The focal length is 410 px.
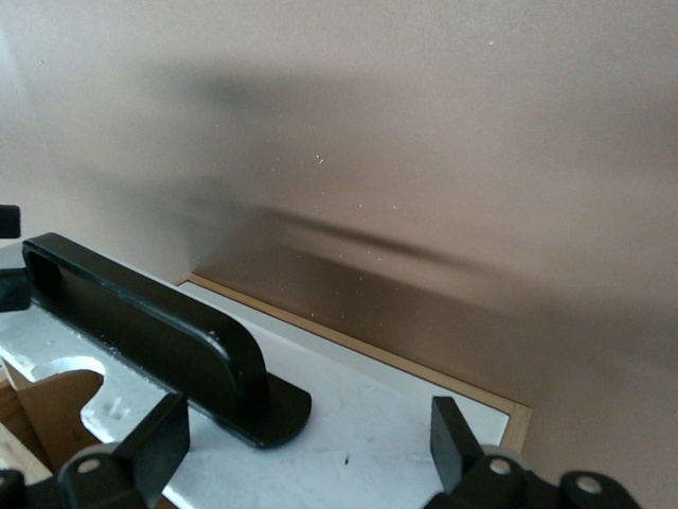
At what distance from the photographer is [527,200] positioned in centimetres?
20.8

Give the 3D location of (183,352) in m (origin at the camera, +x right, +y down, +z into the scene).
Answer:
(-0.068, 0.042, 0.177)

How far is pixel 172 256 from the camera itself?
0.421 meters

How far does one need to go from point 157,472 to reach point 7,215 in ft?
0.707

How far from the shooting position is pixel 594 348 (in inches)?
8.73

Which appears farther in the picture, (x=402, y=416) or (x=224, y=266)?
(x=224, y=266)

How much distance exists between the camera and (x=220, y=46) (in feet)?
0.893

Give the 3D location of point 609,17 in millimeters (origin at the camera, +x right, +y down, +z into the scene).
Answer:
(106, -95, 161)

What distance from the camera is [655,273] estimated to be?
19.0cm

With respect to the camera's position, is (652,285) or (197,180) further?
(197,180)

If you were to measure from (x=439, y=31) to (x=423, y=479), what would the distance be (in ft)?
0.636

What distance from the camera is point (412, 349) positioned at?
0.293 m

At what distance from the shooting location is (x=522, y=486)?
3.83 inches

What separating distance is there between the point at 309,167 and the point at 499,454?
20.8cm

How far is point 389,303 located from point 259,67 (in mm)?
179

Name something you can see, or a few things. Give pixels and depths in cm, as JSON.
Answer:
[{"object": "glossy black handle", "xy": [147, 330], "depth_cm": 18.9}]

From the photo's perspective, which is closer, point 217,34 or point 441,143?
point 441,143

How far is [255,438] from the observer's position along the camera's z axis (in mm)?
142
